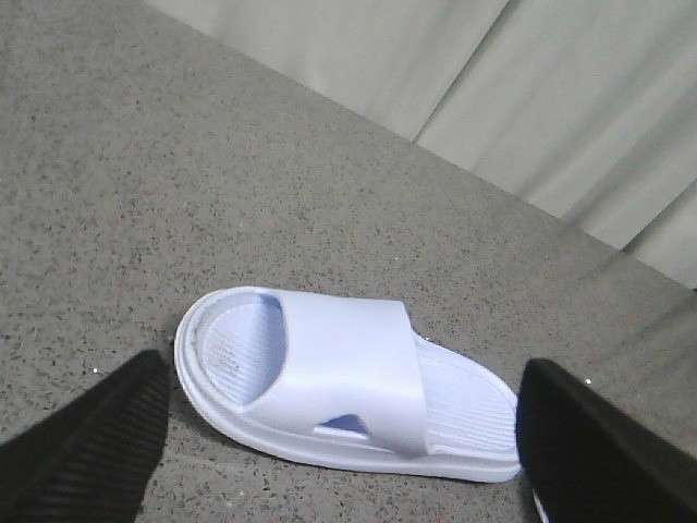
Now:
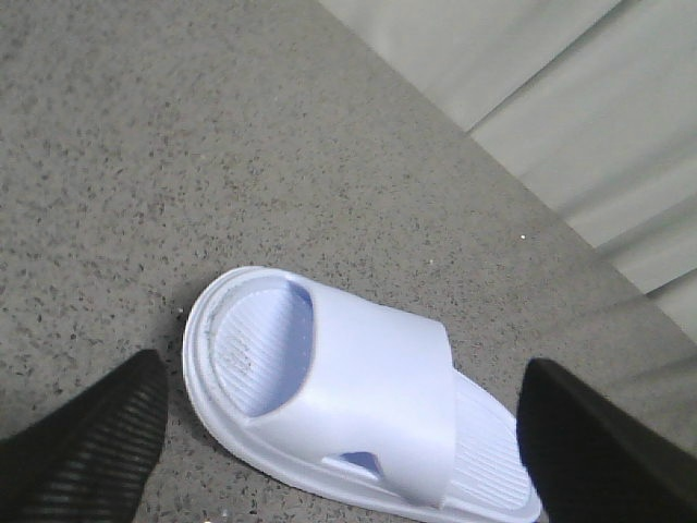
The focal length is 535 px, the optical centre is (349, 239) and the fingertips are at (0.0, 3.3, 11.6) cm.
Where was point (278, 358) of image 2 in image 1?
[263, 359]
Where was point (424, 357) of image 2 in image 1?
[384, 330]
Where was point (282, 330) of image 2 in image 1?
[263, 337]
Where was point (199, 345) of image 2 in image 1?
[188, 355]
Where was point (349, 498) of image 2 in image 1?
[350, 463]
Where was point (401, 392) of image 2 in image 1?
[369, 360]
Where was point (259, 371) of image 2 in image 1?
[247, 371]
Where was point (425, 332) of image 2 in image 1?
[384, 311]
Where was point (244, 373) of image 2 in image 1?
[234, 374]
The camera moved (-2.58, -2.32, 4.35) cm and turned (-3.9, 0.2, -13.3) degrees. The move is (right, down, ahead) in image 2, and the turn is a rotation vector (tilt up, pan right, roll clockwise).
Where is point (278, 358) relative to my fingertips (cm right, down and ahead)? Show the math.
In image 1: (263, 359)
Lens distortion: small
With the camera's turn undone = (263, 359) rotated by (3.9, -0.2, 13.3) degrees = (241, 299)
Shift in y = 299 - 358 = -59 px
Pixels from centre = 299 - 239 = 60 px
Depth = (focal length * move down - pixels from centre * move ahead) / shift = (535 * (-2.32) - 60 * 4.35) / (-59) = (-1241.2 - 261) / (-59) = -1502.2 / (-59) = 25.5 cm
Right of the camera = (x - centre x) * depth / focal length = (278 - 349) * 25.5 / 535 = -3.4 cm
Down from the camera = (y - centre y) * depth / focal length = (358 - 239) * 25.5 / 535 = 5.7 cm
Offset = (right, down, depth) - fingertips = (-3.4, 5.7, 25.5) - (0.0, 3.3, 11.6) = (-3.4, 2.4, 13.9) cm
Is that point where the fingertips would close? no
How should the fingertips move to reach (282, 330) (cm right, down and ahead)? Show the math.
In image 1: (263, 337)
Lens distortion: small
With the camera's turn undone = (263, 337) rotated by (3.9, -0.2, 13.3) degrees = (246, 278)
Shift in y = 278 - 330 = -52 px
Pixels from centre = 278 - 239 = 39 px
Depth = (focal length * move down - pixels from centre * move ahead) / shift = (535 * (-2.32) - 39 * 4.35) / (-52) = (-1241.2 - 169.65) / (-52) = -1410.85 / (-52) = 27.1 cm
Right of the camera = (x - centre x) * depth / focal length = (282 - 349) * 27.1 / 535 = -3.4 cm
Down from the camera = (y - centre y) * depth / focal length = (330 - 239) * 27.1 / 535 = 4.6 cm
Offset = (right, down, depth) - fingertips = (-3.4, 4.6, 27.1) - (0.0, 3.3, 11.6) = (-3.4, 1.3, 15.5) cm
Is that point where the fingertips would close? no
